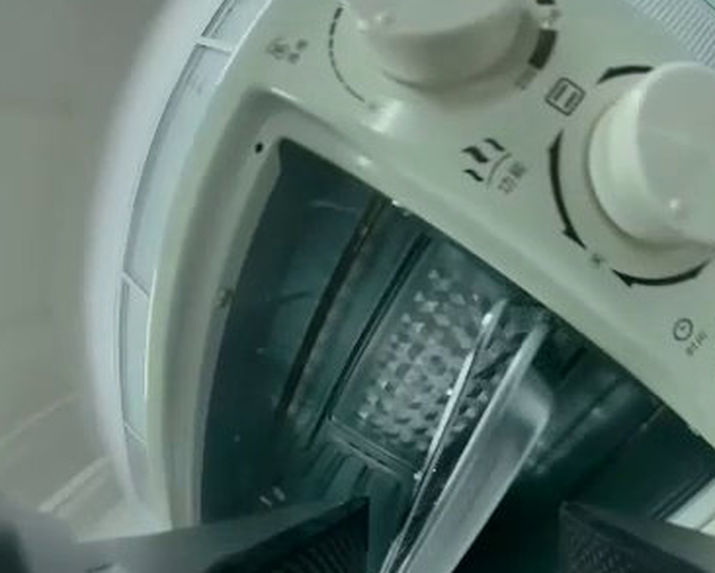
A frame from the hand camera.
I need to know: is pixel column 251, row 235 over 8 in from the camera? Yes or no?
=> No.
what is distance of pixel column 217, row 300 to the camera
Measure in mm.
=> 108
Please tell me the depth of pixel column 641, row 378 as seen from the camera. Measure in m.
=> 0.052
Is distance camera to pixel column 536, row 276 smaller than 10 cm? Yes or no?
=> Yes.
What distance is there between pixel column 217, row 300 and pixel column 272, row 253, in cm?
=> 2.5
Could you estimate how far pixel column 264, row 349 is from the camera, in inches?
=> 5.8
